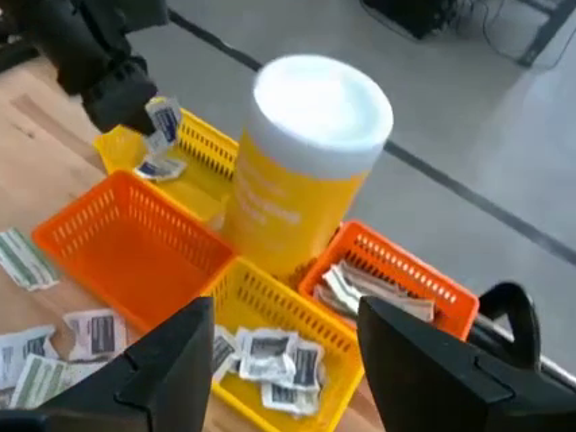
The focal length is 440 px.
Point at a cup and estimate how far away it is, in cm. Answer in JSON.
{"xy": [304, 155], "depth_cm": 29.2}
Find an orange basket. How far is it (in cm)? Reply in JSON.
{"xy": [128, 245], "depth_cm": 45.9}
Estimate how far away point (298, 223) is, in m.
0.350
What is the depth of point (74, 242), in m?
0.432
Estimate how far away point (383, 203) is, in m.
1.758
